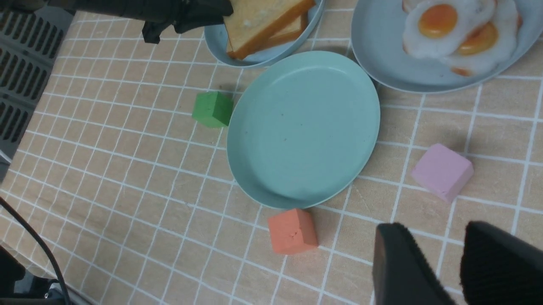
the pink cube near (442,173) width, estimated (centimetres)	4.1
